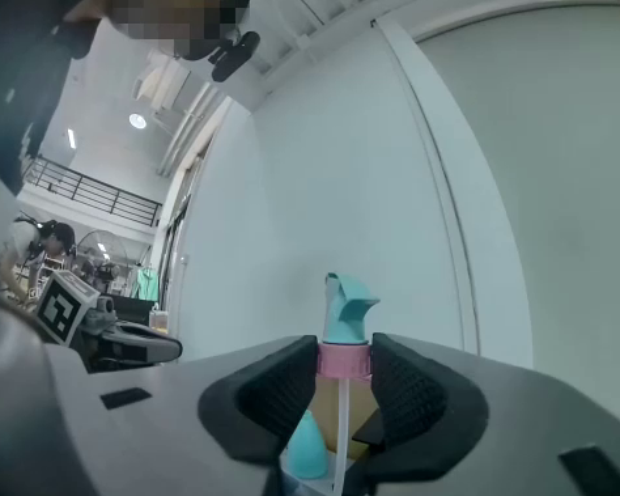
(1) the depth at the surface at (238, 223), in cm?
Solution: 107.7 cm.
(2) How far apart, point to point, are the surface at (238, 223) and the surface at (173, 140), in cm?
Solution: 587.9 cm.
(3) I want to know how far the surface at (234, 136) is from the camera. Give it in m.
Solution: 1.715 m.
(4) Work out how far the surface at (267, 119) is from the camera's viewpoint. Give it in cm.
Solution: 125.0 cm.
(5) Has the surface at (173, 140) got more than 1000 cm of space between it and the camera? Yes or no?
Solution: No.
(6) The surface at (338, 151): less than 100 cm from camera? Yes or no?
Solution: Yes.
